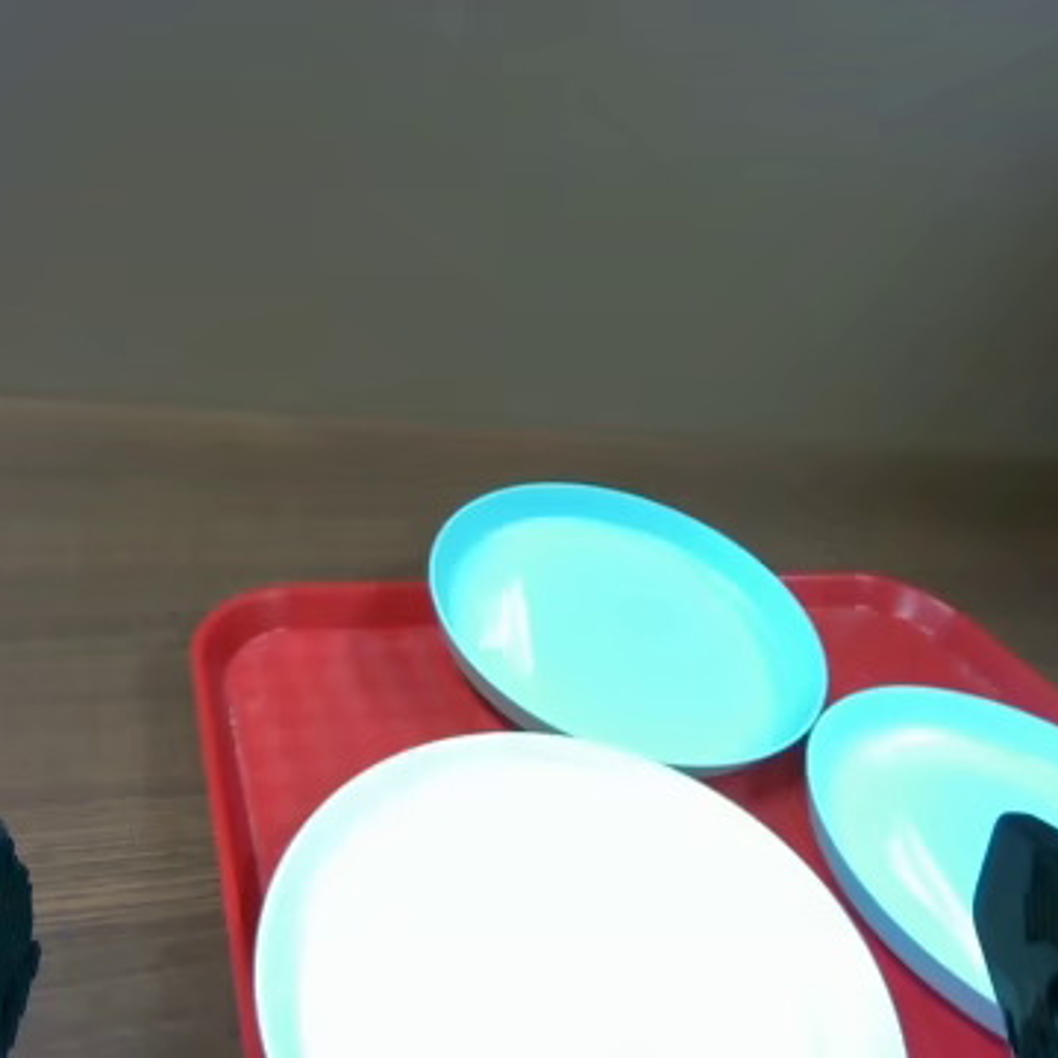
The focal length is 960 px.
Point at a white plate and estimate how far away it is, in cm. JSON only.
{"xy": [539, 906], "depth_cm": 31.2}
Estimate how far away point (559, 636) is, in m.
0.439
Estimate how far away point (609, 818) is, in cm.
33.9
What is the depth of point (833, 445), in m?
0.775
